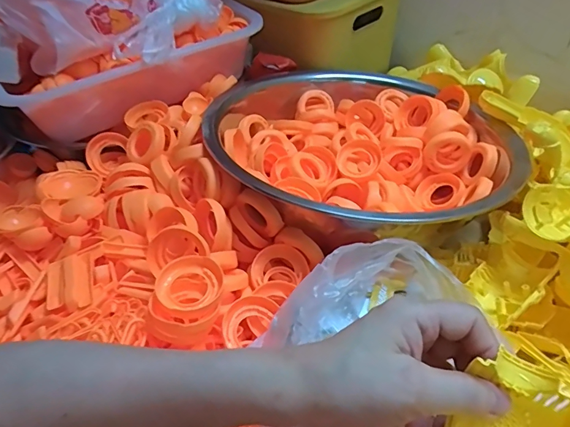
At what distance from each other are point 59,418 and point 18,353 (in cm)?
5.0

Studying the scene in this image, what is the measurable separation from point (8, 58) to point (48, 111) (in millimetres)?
90

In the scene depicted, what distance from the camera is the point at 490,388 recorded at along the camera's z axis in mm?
220

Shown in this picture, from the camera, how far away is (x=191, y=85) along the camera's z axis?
0.649 metres

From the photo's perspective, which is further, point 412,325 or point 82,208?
point 82,208

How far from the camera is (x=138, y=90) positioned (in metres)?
0.601

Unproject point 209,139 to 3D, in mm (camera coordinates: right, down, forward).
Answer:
(-88, -87, 496)

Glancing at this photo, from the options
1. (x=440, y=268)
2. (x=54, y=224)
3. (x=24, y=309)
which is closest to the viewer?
(x=440, y=268)

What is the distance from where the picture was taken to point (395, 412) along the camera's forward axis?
0.212m

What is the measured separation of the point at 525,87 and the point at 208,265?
485mm

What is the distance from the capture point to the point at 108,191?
1.557 ft

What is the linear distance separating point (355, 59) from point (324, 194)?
31.3 centimetres

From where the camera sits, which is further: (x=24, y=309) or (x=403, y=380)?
(x=24, y=309)

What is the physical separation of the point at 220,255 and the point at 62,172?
0.260 m

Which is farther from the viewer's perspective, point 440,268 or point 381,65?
point 381,65

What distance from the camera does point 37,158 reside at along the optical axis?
2.071 feet

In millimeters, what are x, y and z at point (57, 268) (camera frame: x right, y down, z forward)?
(-231, 56, 431)

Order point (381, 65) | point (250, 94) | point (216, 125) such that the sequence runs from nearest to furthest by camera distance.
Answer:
point (216, 125)
point (250, 94)
point (381, 65)

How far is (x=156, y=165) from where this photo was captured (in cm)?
49.0

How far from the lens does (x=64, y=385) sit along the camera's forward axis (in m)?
0.238

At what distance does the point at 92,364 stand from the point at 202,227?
21.5 cm

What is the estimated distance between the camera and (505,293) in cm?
41.7

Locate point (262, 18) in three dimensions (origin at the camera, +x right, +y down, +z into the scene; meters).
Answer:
(-0.033, -0.290, 0.627)
